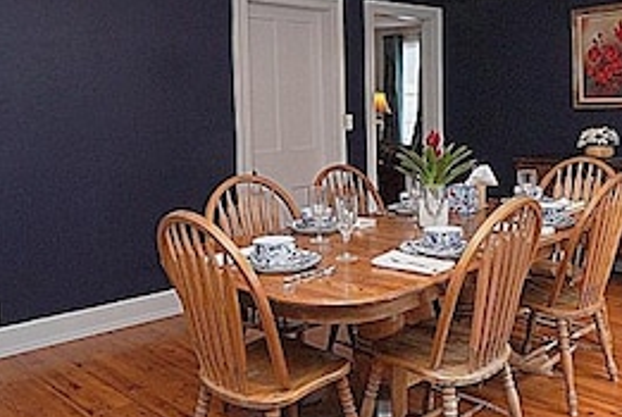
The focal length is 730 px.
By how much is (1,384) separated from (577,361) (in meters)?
2.70

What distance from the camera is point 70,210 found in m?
4.10

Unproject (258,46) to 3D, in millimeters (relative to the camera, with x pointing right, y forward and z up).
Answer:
(-339, 4868, 1093)

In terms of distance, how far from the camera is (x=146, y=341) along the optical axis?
404 cm

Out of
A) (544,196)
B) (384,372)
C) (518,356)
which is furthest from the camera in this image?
(544,196)

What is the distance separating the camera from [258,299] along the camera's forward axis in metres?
2.07

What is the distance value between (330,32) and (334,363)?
3317 millimetres

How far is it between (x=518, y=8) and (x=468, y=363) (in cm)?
387

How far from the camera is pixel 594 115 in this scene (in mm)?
5149

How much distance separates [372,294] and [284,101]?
10.1ft

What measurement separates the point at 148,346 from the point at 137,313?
49 centimetres

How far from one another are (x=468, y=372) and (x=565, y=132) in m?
3.47

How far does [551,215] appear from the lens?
10.0ft

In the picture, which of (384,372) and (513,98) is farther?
(513,98)

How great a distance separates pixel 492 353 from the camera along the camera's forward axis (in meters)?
2.42

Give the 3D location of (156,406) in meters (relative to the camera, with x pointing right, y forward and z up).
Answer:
(-0.64, 3.19, -0.83)

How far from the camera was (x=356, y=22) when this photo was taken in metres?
5.40

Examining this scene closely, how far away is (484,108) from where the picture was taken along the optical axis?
19.2 ft

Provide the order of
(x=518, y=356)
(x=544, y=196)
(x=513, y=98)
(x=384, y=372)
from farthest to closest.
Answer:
(x=513, y=98), (x=544, y=196), (x=518, y=356), (x=384, y=372)

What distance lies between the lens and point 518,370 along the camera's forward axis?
3.23 m

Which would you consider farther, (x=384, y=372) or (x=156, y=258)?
(x=156, y=258)

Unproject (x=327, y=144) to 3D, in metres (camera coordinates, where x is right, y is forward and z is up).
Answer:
(0.13, 5.29, 0.48)

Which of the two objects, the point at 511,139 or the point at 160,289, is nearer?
the point at 160,289
